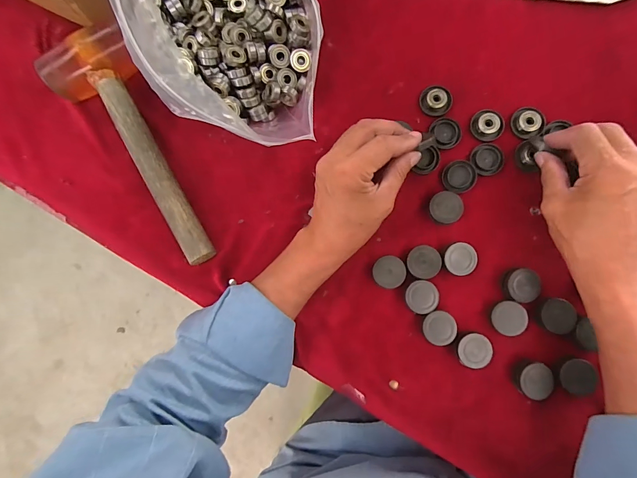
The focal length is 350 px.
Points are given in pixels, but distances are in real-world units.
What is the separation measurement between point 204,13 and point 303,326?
34.9 cm

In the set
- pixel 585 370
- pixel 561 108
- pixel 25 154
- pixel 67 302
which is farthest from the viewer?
pixel 67 302

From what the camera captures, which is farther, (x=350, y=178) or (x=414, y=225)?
(x=414, y=225)

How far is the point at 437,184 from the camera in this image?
0.35 meters

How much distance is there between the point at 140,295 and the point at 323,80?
1042 mm

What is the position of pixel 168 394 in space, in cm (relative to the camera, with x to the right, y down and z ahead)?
(-12.4, 13.1, 30.3)

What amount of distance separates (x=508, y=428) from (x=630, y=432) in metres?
0.10

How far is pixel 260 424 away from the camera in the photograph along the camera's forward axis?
107.5cm

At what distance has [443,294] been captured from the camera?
34.1cm

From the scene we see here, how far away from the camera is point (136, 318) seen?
118.9 centimetres

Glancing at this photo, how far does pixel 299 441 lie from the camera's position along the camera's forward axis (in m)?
0.48

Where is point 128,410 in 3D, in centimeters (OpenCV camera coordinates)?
(-15.3, 13.9, 29.6)

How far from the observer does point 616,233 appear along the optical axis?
0.795 ft

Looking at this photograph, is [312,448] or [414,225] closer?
[414,225]

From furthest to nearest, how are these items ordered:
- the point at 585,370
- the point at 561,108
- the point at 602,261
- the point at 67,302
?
the point at 67,302
the point at 561,108
the point at 585,370
the point at 602,261

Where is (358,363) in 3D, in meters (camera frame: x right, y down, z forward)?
(0.042, 0.128, 0.354)

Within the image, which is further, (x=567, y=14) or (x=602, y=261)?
(x=567, y=14)

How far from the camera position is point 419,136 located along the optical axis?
307 mm

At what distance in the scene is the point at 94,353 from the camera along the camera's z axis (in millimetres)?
1221

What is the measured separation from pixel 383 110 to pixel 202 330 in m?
0.29

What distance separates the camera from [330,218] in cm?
30.3

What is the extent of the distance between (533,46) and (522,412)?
377mm

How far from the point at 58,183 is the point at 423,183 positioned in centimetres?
42.6
